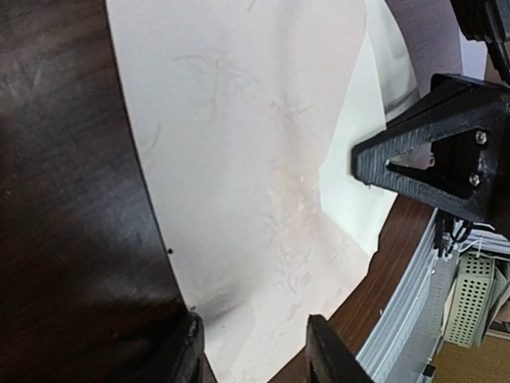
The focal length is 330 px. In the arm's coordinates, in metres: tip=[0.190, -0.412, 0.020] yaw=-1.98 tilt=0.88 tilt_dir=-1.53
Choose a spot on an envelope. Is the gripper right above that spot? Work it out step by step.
Envelope: pixel (256, 74)
Going straight down, the gripper lands at: (221, 312)
Gap right in the picture ~ 0.015 m
Gap up in the picture ~ 0.078 m
Picture right, in the arm's axes = (cos(yaw), sin(yaw)) = (cos(-1.98), sin(-1.98)) = (-0.398, -0.917)
Picture up, in the arm's axes = (-sin(yaw), cos(yaw)) = (0.917, -0.398)
Move = gap right * picture right + gap up * picture up = 0.015 * (-0.398, -0.917) + 0.078 * (0.917, -0.398) = (0.066, -0.045) m
New position = tip + move = (0.190, -0.412) + (0.066, -0.045) = (0.256, -0.457) m
Distance to move = sqrt(0.066**2 + (-0.045)**2) = 0.080 m
Lined up (within 0.02 m)? 0.080 >= 0.02, so no
